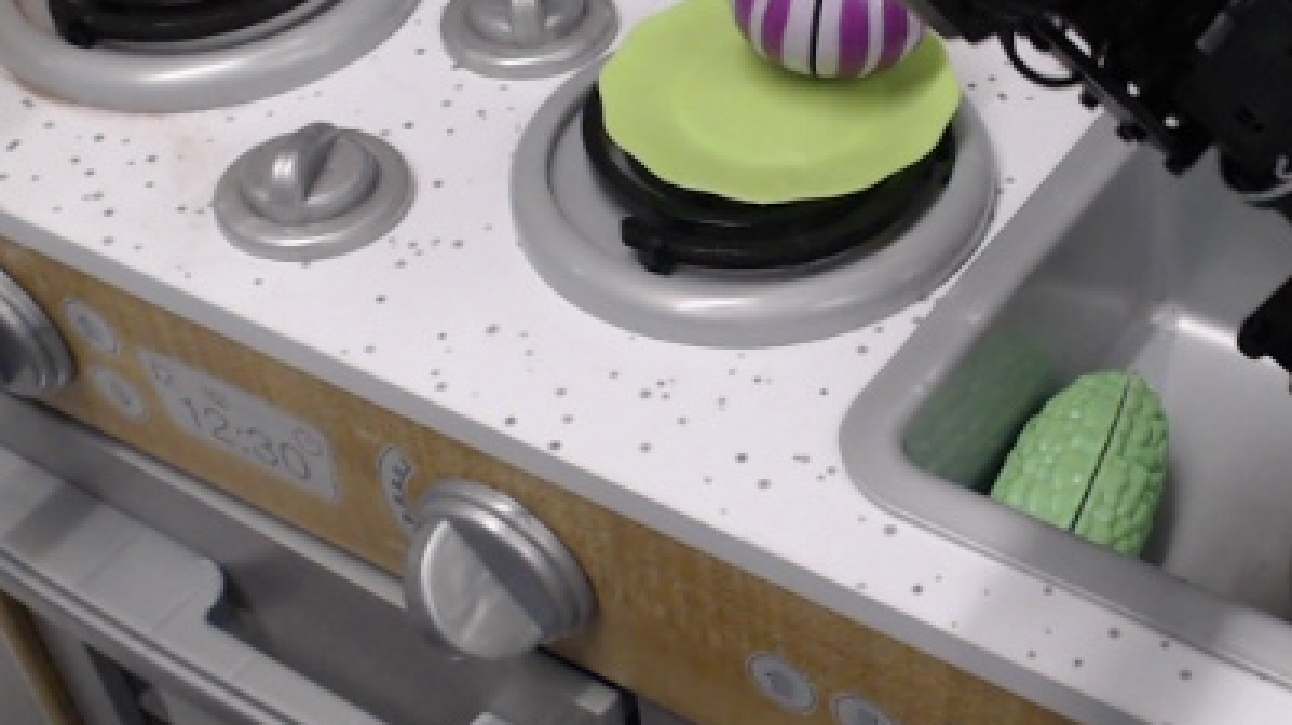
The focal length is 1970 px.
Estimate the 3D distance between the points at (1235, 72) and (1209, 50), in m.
0.008
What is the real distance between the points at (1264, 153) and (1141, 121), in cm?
2.7
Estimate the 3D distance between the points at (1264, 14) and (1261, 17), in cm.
0.1
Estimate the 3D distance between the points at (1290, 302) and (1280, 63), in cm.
7.5
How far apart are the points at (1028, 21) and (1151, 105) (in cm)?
4.2
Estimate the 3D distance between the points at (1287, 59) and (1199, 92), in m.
0.019
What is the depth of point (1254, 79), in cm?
38.0
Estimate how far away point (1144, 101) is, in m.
0.391
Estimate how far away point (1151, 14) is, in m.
0.391
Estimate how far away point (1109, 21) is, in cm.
40.1
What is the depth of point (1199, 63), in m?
0.375
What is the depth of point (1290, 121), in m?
0.387
